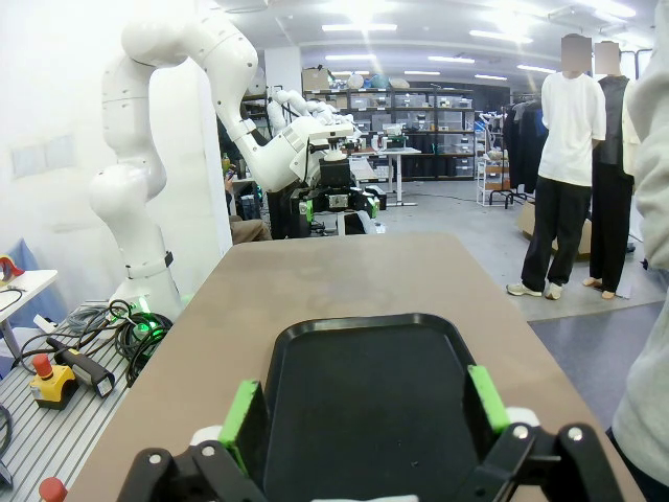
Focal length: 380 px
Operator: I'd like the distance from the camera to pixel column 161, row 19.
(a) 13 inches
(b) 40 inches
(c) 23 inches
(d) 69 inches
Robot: c
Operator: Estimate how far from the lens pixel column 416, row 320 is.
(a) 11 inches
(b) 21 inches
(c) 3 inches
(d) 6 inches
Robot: b
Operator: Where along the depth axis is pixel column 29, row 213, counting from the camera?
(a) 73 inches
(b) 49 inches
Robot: a
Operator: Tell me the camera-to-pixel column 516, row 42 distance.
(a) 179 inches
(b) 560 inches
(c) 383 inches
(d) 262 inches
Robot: a
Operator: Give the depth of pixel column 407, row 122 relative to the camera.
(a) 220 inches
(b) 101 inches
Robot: a
